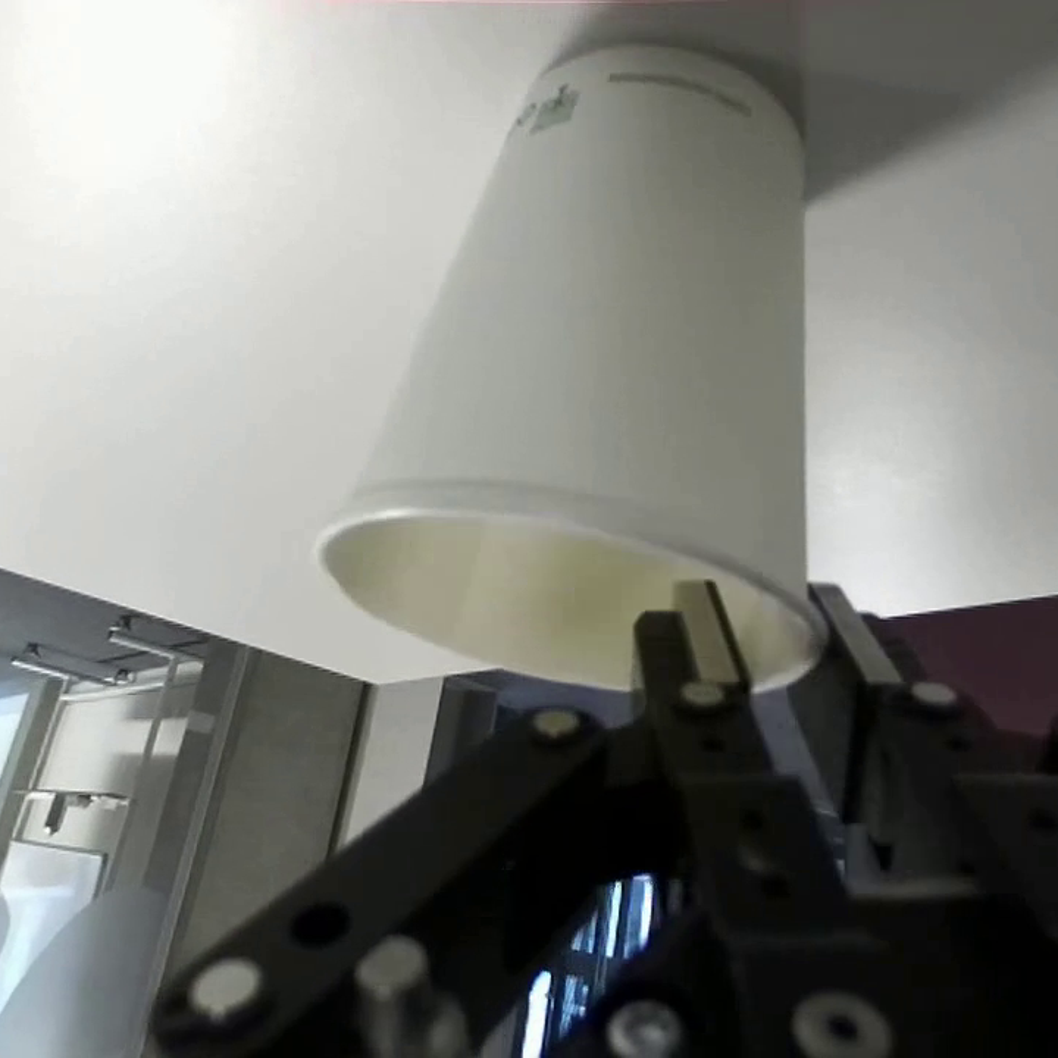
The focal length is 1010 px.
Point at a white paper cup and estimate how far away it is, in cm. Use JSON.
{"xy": [619, 322], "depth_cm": 14.0}
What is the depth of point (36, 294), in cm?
27.2
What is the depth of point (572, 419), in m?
0.132
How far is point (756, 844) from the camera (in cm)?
9.1
